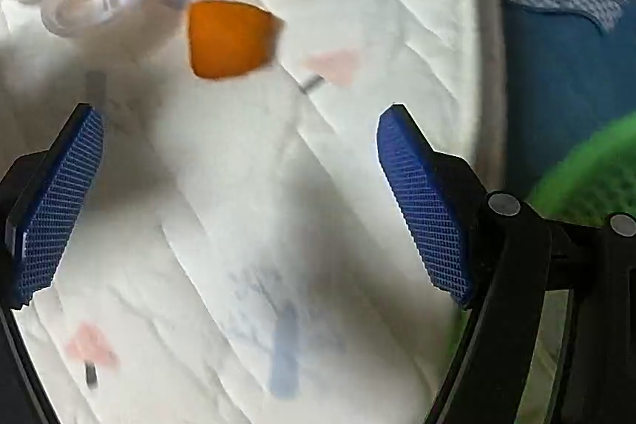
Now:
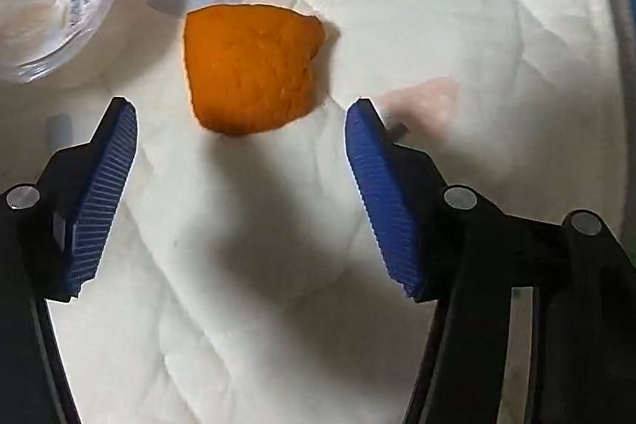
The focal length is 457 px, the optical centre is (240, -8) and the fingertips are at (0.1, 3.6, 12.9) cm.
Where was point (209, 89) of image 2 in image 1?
[202, 53]
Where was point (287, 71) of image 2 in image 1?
[250, 44]
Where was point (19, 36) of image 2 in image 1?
[71, 15]
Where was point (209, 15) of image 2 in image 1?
[204, 8]
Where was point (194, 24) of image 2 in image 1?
[194, 13]
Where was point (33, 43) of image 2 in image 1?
[83, 19]
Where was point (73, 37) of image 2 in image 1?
[114, 15]
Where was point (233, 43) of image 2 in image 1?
[218, 26]
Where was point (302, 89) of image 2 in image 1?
[259, 54]
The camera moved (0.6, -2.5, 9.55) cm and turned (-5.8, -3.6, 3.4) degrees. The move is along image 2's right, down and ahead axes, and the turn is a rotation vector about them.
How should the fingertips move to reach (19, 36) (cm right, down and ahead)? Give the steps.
In image 1: (71, 15)
Lens distortion: too large to triangulate
Depth by eye ≈ 15.3 cm
Right of the camera ≈ -8.1 cm
Down from the camera ≈ 1.6 cm
Offset = (right, down, depth) - fingertips = (-8.1, 1.6, 15.3) - (0.1, 3.6, 12.9) = (-8.2, -2.0, 2.4) cm
Is that point where the fingertips would close? no
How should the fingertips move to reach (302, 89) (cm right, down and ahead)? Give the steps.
In image 1: (259, 54)
Lens distortion: small
Corrected for the turn = (259, 54) rotated by (5.8, 3.6, -3.4) degrees = (290, 5)
Disparity in y = 5 - 89 = -84 px
Pixels from centre = 5 - (-8) = 13 px
Depth = (focal length · move down - pixels from centre · move ahead) / disparity = (457 · (-2.5) - 13 · 9.55) / (-84) = (-1142.5 - 124.15) / (-84) = -1266.65 / (-84) = 15.1 cm
Right of the camera = (x - centre x) · depth / focal length = (302 - 240) · 15.1 / 457 = 2.0 cm
Down from the camera = (y - centre y) · depth / focal length = (89 - (-8)) · 15.1 / 457 = 3.2 cm
Offset = (right, down, depth) - fingertips = (2.0, 3.2, 15.1) - (0.1, 3.6, 12.9) = (1.9, -0.4, 2.2) cm
Is that point where the fingertips would close? no
